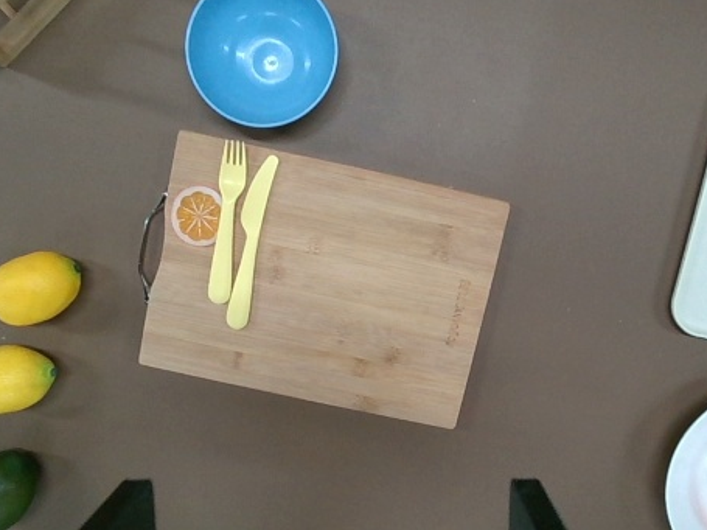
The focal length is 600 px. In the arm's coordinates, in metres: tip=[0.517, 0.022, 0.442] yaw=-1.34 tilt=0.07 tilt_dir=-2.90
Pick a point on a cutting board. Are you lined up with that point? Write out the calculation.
Cutting board: pixel (375, 261)
Where the gripper would land: (361, 256)
Error right in the picture ≈ 0.014 m
Error up in the picture ≈ -0.006 m
Picture right, in the arm's axes = (cos(yaw), sin(yaw)) = (cos(-1.34), sin(-1.34)) = (0.229, -0.973)
Picture up, in the arm's axes = (-sin(yaw), cos(yaw)) = (0.973, 0.229)
Move = error right × picture right + error up × picture up = 0.014 × (0.229, -0.973) + (-0.006) × (0.973, 0.229) = (-0.003, -0.015) m
Goal = tip + move = (0.517, 0.022) + (-0.003, -0.015) = (0.514, 0.007) m
Length of the move = √((-0.003)² + (-0.015)²) = 0.015 m
Lined up (within 0.02 m)? 0.015 < 0.02, so yes
